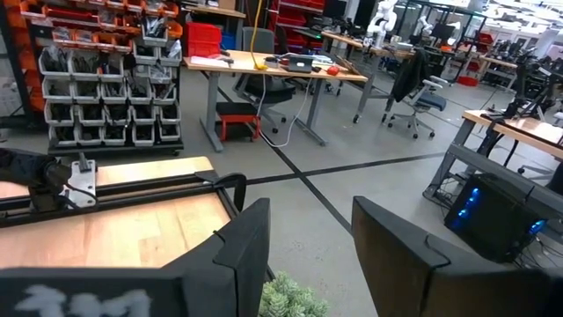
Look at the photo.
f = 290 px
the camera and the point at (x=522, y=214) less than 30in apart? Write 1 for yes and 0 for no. 0
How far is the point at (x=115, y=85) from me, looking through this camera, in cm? ~201.9cm
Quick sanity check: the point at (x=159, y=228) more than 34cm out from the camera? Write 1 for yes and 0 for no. 1
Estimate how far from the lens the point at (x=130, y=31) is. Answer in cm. ~187.3cm
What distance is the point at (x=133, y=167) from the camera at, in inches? ~31.4in
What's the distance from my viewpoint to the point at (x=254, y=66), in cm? ~239.1cm
